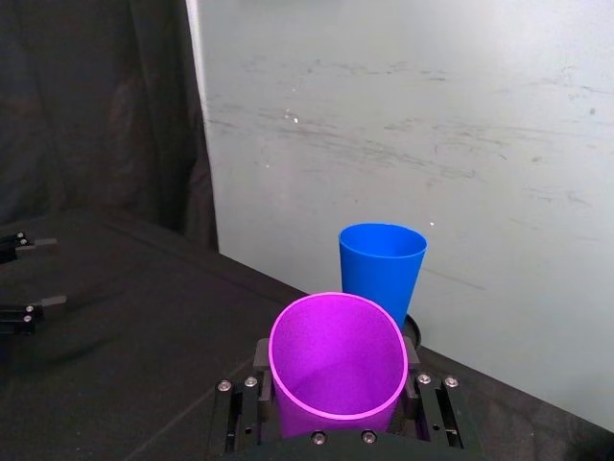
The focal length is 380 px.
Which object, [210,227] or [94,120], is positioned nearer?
[94,120]

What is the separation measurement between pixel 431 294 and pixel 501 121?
330 millimetres

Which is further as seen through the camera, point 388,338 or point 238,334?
point 238,334

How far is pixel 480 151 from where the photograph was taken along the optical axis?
1.905 feet

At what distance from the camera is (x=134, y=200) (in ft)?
2.907

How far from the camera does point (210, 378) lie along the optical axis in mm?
378

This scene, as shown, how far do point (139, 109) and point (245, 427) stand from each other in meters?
0.861

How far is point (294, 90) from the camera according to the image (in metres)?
0.779

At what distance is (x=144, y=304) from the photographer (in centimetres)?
48.9

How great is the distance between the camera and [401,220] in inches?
27.88

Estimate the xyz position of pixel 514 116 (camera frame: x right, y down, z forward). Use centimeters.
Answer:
(29.9, -16.4, 53.7)

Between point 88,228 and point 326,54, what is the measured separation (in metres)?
0.549

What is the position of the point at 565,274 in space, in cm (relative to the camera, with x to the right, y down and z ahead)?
(38.5, 6.4, 55.6)

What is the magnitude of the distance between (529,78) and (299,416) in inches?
22.11

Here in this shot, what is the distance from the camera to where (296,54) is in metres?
0.747

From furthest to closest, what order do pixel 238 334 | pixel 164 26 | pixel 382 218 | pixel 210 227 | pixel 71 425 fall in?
pixel 210 227 → pixel 164 26 → pixel 382 218 → pixel 238 334 → pixel 71 425

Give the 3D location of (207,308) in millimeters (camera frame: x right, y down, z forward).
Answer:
(-127, 100, 488)

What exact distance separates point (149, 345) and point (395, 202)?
480 mm

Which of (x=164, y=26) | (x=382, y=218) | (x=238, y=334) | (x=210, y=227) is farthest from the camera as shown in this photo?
(x=210, y=227)

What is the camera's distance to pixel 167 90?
2.875 feet

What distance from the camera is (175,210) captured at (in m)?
0.982

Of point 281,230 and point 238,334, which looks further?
point 281,230

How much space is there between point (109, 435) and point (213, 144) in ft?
2.630
